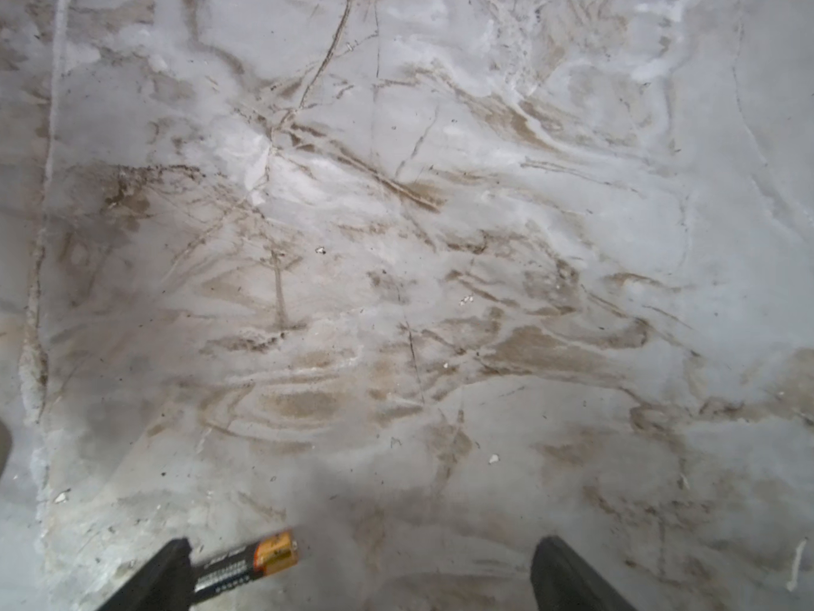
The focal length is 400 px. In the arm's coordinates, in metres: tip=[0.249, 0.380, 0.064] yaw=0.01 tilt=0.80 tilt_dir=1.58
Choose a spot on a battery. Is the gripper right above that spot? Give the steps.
Battery: at (266, 555)
Spot straight below the gripper: (361, 533)
Error right in the picture: about -0.031 m
Error up in the picture: about -0.005 m
Picture right, in the arm's axes = (cos(yaw), sin(yaw)) = (cos(0.01), sin(0.01)) = (1.000, 0.010)
Picture up, in the arm's axes = (-sin(yaw), cos(yaw)) = (-0.010, 1.000)
Move = error right * picture right + error up * picture up = -0.031 * (1.000, 0.010) + (-0.005) * (-0.010, 1.000) = (-0.031, -0.005) m
Goal = tip + move = (0.249, 0.380) + (-0.031, -0.005) = (0.218, 0.375) m
Distance to move = sqrt((-0.031)^2 + (-0.005)^2) = 0.031 m
Lined up (within 0.02 m)? 0.031 >= 0.02, so no
